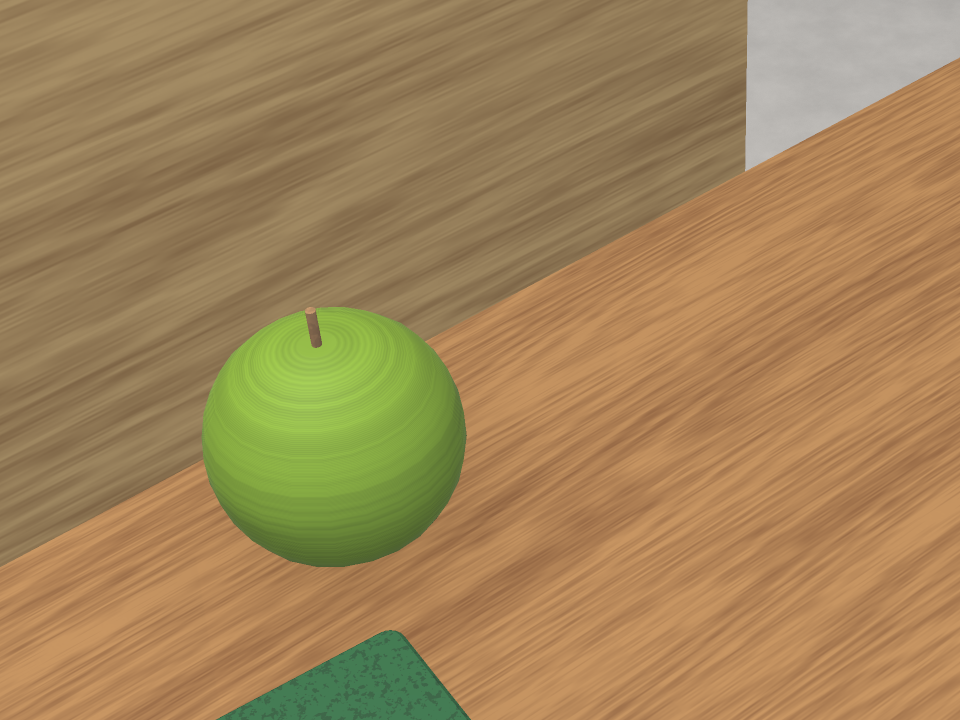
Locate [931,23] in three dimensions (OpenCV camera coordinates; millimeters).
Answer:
(472, -352, 1820)

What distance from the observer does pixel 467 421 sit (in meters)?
0.47

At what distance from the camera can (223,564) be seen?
1.422ft

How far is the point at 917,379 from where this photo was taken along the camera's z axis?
18.20 inches

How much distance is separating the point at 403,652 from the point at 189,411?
52.1 centimetres

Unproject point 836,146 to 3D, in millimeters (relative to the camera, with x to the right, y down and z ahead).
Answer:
(112, -67, 546)

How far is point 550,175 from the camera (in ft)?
3.05

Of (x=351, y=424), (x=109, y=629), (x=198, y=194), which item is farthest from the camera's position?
(x=198, y=194)

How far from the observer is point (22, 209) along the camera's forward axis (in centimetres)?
74.3

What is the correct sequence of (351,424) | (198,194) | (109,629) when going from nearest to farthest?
(351,424) → (109,629) → (198,194)

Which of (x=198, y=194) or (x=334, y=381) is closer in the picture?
(x=334, y=381)

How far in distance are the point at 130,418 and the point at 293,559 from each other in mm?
442

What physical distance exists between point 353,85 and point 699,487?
427 mm

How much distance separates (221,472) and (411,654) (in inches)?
2.99

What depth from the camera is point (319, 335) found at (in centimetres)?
40.0

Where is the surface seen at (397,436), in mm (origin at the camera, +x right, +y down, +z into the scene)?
(-19, 17, 395)

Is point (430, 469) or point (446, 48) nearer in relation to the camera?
point (430, 469)

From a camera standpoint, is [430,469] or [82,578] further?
[82,578]

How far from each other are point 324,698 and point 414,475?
0.07 metres

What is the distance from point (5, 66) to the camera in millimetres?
704

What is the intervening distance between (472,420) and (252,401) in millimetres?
85

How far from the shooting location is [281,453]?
392mm

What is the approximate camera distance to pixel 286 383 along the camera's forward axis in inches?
15.59
